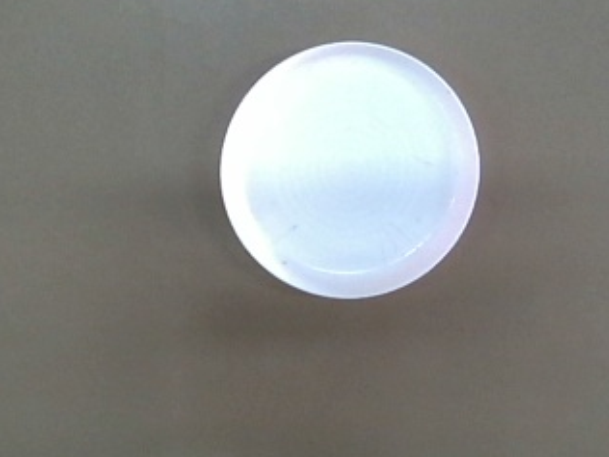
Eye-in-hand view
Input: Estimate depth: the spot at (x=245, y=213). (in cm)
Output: 54.6
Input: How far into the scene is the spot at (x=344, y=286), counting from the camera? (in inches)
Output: 21.9
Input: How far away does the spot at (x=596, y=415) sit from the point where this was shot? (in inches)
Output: 23.6
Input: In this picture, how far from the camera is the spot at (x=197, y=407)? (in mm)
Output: 591
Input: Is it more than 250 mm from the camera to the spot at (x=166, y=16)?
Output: Yes
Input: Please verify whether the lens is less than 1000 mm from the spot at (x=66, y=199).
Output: Yes
